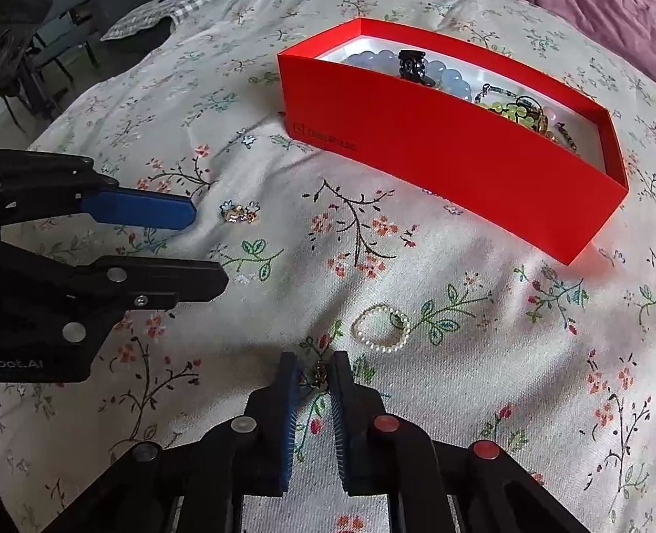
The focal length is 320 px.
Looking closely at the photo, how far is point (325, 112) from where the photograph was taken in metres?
0.158

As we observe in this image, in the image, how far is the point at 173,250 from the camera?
148 millimetres

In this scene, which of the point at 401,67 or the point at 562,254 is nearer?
the point at 562,254

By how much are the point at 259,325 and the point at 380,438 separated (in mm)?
71

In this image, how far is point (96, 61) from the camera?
164.4 centimetres

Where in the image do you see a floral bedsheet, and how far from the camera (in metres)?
(472, 426), 0.101 metres

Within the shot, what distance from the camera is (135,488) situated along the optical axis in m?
0.049

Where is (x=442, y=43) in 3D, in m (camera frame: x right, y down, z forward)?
(0.076, -0.146, 0.166)

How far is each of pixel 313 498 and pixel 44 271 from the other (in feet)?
0.376

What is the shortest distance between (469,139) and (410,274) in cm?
6.5

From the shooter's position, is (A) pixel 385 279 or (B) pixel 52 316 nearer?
(B) pixel 52 316

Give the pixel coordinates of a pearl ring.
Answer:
[380,328]

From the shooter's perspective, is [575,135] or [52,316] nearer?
[52,316]

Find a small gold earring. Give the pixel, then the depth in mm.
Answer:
(319,376), 116 mm

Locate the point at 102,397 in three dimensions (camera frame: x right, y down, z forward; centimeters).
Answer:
(-9.9, 5.7, 10.9)

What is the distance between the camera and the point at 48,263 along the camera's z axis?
0.073 m

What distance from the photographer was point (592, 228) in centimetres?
11.1

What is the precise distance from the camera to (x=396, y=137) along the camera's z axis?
0.145 metres

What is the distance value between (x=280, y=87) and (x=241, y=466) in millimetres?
237

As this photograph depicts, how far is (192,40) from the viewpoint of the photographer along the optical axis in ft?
1.230
